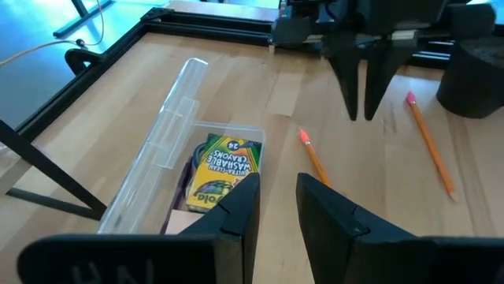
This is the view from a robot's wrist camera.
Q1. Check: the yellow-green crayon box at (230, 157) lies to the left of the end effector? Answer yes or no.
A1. yes

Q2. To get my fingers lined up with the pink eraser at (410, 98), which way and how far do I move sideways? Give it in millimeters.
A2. 247 mm right

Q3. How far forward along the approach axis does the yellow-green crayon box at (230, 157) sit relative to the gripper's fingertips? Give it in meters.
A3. 0.190 m

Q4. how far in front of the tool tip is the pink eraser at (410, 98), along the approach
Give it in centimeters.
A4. 32.3 cm

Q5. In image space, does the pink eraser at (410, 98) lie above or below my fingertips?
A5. above

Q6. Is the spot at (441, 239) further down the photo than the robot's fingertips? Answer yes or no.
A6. yes

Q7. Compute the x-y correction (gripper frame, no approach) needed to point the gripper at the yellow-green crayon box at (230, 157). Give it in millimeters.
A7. 40 mm left / 65 mm down

